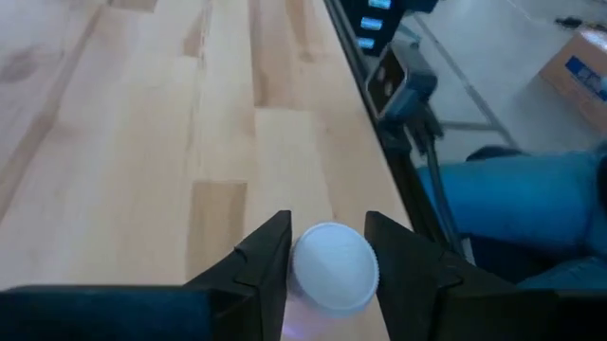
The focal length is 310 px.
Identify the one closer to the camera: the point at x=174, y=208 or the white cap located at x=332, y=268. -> white cap located at x=332, y=268
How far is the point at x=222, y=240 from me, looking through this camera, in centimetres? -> 16.1
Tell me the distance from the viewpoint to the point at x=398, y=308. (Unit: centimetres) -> 7.8
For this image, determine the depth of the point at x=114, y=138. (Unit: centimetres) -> 18.5
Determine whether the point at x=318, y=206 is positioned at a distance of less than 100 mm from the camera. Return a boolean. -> false
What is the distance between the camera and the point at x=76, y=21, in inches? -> 9.7
